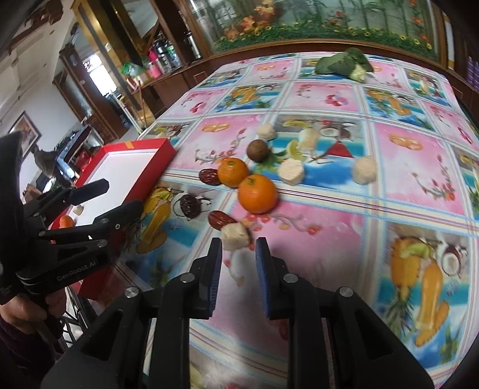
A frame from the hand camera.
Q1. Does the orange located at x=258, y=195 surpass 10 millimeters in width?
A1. Yes

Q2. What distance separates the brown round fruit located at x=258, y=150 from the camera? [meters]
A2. 0.195 meters or so.

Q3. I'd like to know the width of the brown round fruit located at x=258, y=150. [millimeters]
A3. Looks like 25 millimeters.

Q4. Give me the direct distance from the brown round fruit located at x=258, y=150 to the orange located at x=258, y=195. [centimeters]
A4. The distance is about 6.7 centimeters.

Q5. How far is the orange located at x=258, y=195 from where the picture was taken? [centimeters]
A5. Approximately 14.8 centimeters.

